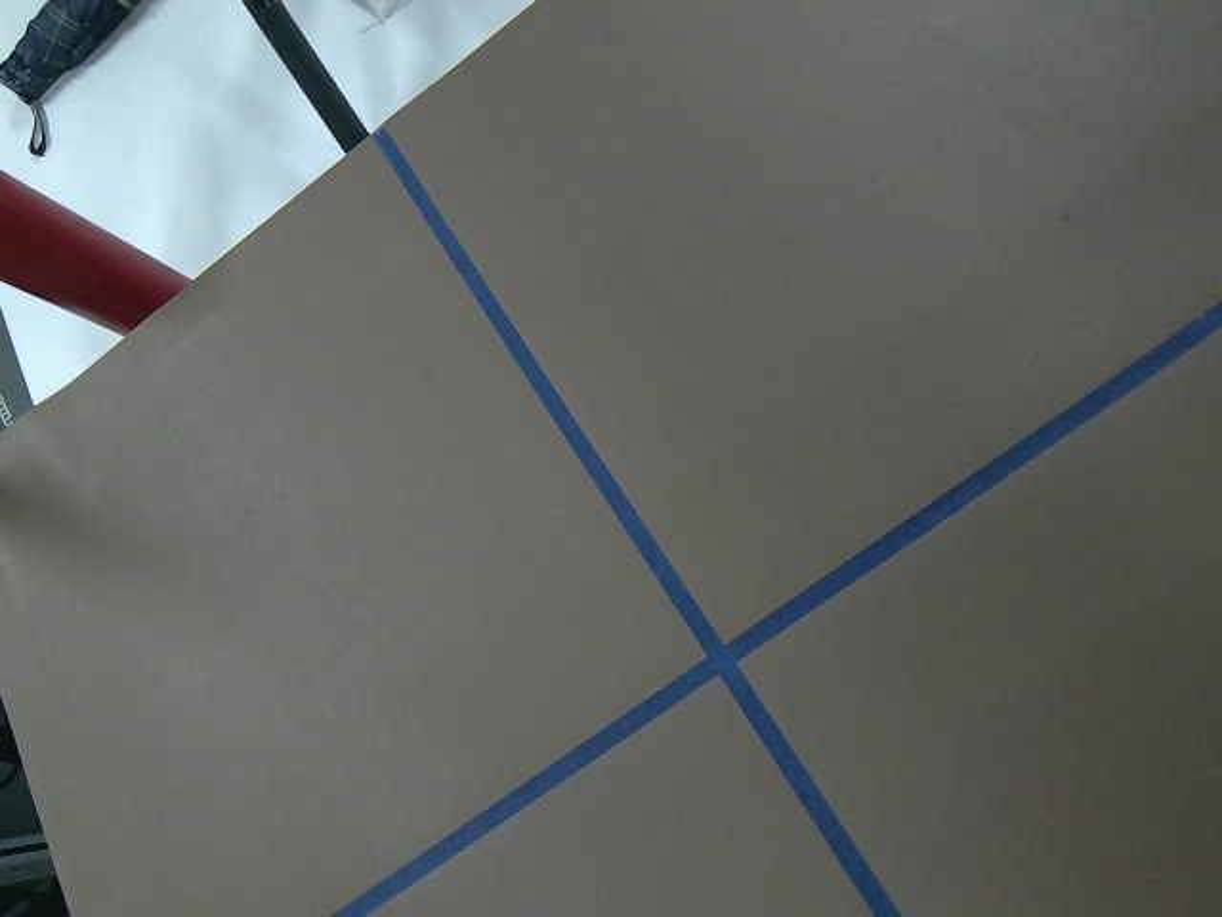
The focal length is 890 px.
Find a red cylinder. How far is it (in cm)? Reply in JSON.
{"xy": [58, 256], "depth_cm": 56.4}
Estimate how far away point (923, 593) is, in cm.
40.8
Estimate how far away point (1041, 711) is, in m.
0.383
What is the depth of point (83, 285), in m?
0.589
